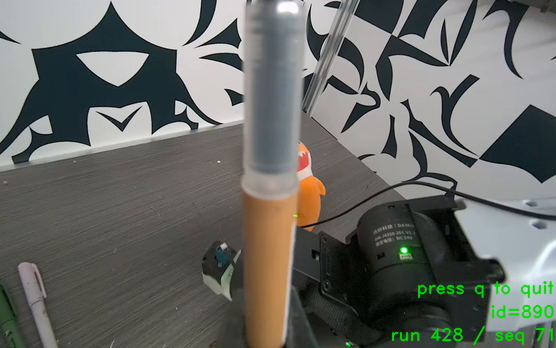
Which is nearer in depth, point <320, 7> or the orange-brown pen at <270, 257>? The orange-brown pen at <270, 257> is closer to the camera.
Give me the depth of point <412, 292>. Roughly 15.5 centimeters.
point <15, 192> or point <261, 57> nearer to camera point <261, 57>
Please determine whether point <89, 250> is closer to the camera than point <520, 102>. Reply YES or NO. YES.
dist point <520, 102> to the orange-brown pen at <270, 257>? About 71.3 centimeters.
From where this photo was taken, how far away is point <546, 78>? Estimated at 51.6 centimeters.
